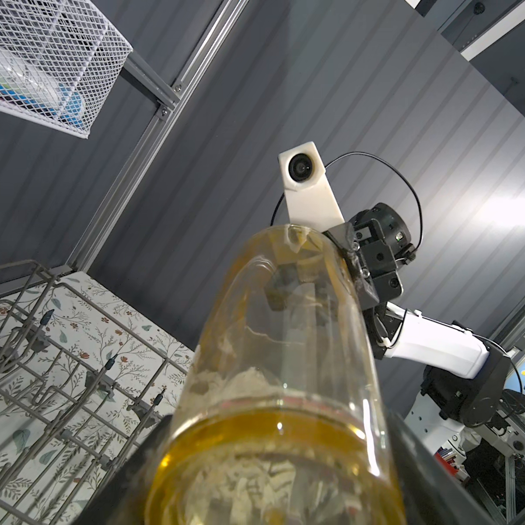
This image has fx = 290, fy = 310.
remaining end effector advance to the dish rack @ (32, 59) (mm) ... 221
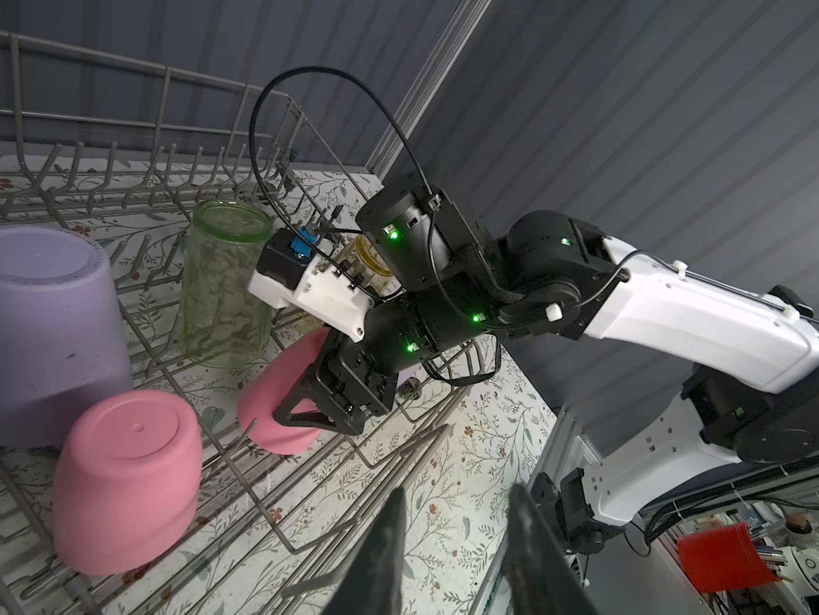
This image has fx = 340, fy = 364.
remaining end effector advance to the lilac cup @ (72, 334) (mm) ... 125
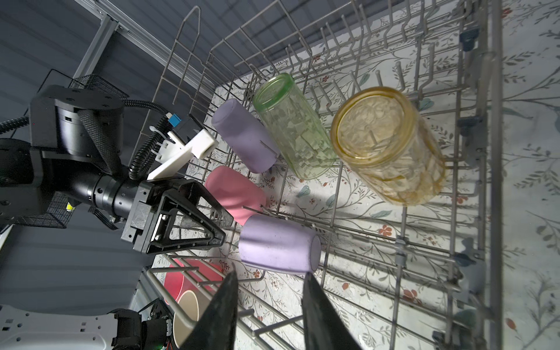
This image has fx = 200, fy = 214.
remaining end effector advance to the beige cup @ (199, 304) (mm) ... 134
